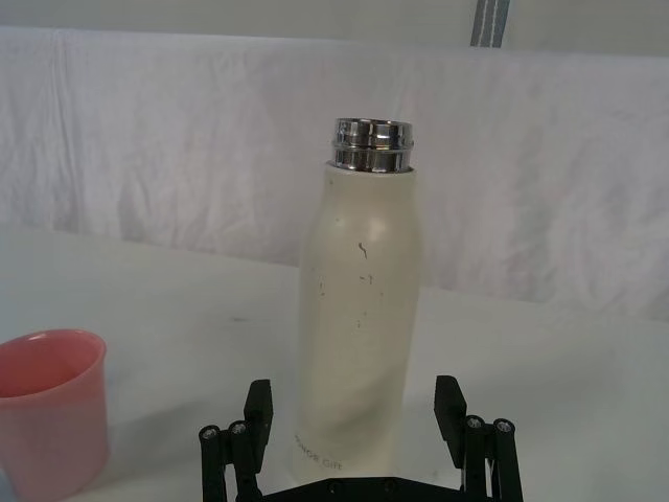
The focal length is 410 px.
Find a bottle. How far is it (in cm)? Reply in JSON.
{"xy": [361, 253], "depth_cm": 19.2}
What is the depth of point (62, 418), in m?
0.23
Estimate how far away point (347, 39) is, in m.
0.75
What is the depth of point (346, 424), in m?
0.22
